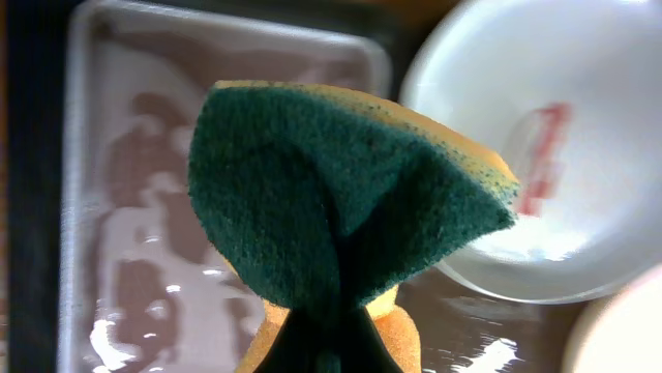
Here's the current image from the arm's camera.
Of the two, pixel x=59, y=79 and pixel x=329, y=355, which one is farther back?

That would be pixel x=59, y=79.

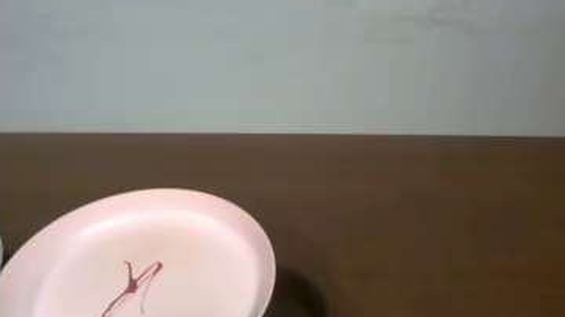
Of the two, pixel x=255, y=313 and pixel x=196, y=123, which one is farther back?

That would be pixel x=196, y=123.

